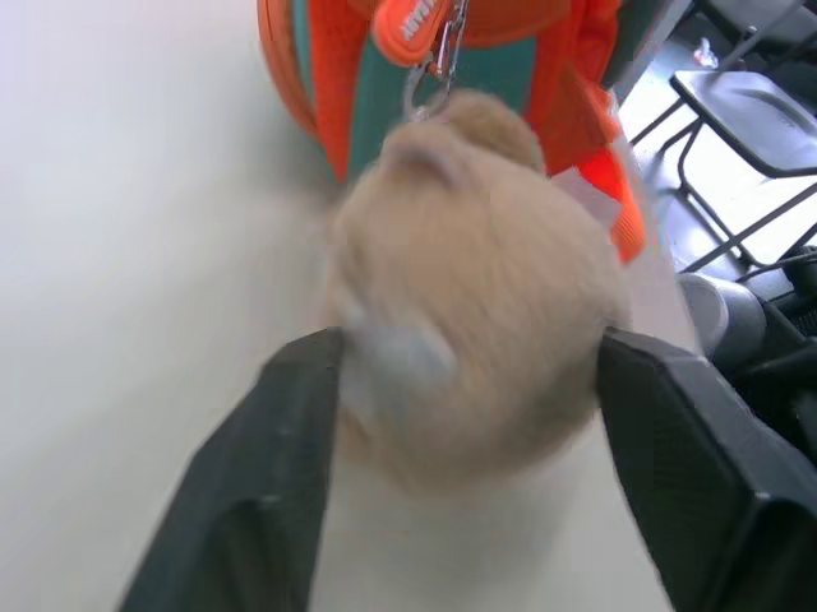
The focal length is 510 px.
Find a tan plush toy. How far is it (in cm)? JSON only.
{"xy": [475, 296], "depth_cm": 8.8}
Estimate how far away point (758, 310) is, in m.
0.394
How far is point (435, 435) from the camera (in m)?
0.092
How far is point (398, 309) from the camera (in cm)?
9.0
